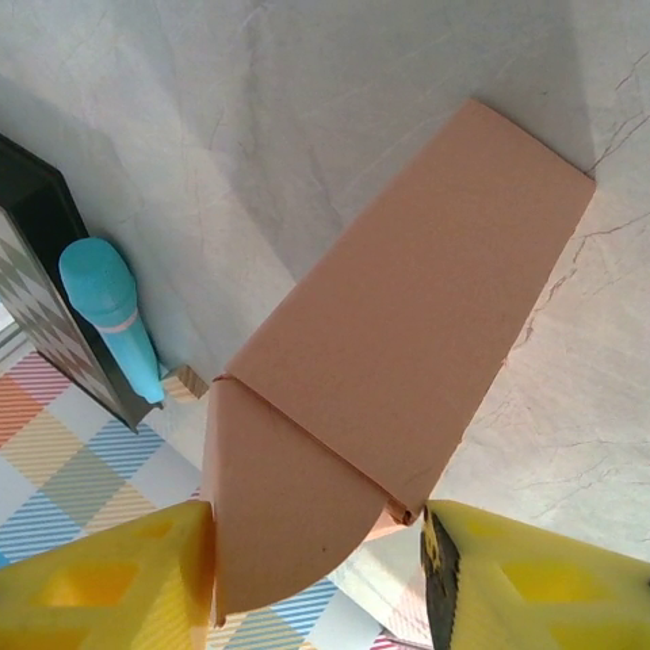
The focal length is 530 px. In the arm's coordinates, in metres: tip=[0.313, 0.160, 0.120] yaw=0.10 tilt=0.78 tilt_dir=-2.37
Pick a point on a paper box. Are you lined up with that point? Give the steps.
Paper box: pixel (344, 406)
Where the gripper would land if lowered vertically: (317, 527)
Gap right in the picture ≈ -0.006 m (measured in the arm's xy plane; from this camera angle, the point appears right of the landing spot)
Gap up in the picture ≈ 0.013 m
Picture right, in the arm's axes = (cos(yaw), sin(yaw)) = (cos(0.10), sin(0.10)) = (0.995, 0.100)
Picture up, in the arm's axes = (-sin(yaw), cos(yaw)) = (-0.100, 0.995)
Move = gap right × picture right + gap up × picture up = -0.006 × (0.995, 0.100) + 0.013 × (-0.100, 0.995) = (-0.007, 0.012) m
New position = tip + move = (0.313, 0.160) + (-0.007, 0.012) = (0.306, 0.172) m
Length of the move = √((-0.007)² + 0.012²) = 0.014 m
Lined up (within 0.02 m)? 0.014 < 0.02, so yes
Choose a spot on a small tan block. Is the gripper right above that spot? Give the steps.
Small tan block: pixel (182, 385)
Where the gripper would land if lowered vertically: (317, 527)
Gap right in the picture ≈ -0.221 m
Gap up in the picture ≈ -0.295 m (measured in the arm's xy plane; from this camera angle, the point appears above the landing spot)
Picture right, in the arm's axes = (cos(yaw), sin(yaw)) = (cos(0.10), sin(0.10)) = (0.995, 0.100)
Picture up, in the arm's axes = (-sin(yaw), cos(yaw)) = (-0.100, 0.995)
Move = gap right × picture right + gap up × picture up = -0.221 × (0.995, 0.100) + (-0.295) × (-0.100, 0.995) = (-0.190, -0.316) m
New position = tip + move = (0.313, 0.160) + (-0.190, -0.316) = (0.123, -0.156) m
Length of the move = √((-0.190)² + (-0.316)²) = 0.369 m
Lined up (within 0.02 m)? 0.369 ≥ 0.02, so no
